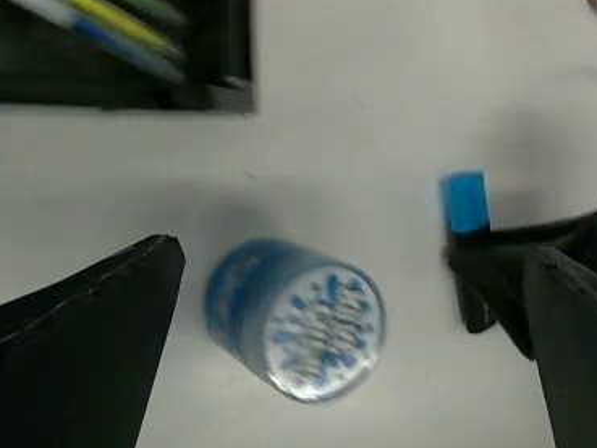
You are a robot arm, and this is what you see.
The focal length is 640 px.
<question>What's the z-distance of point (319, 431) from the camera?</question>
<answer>approx. 37 cm</answer>
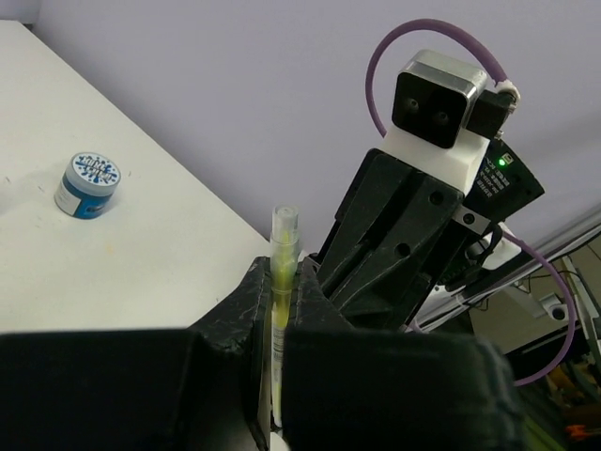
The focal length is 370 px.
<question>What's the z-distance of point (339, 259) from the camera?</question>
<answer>approx. 19 cm</answer>
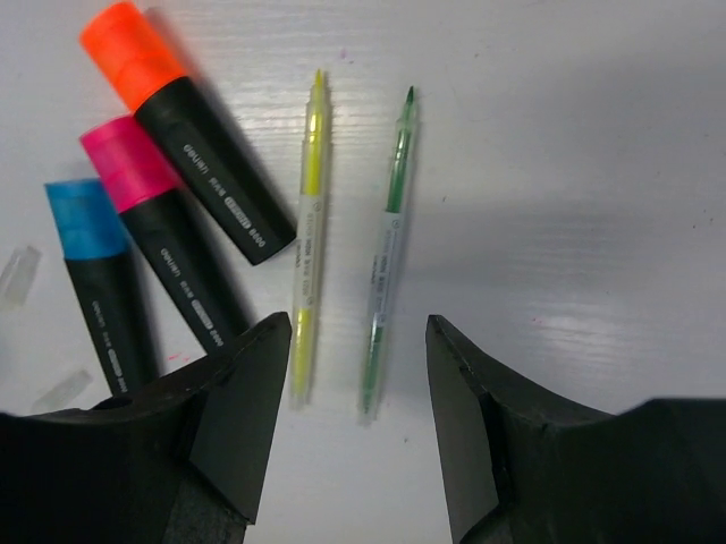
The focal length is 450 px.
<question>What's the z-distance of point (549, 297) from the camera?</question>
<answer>approx. 18 cm</answer>
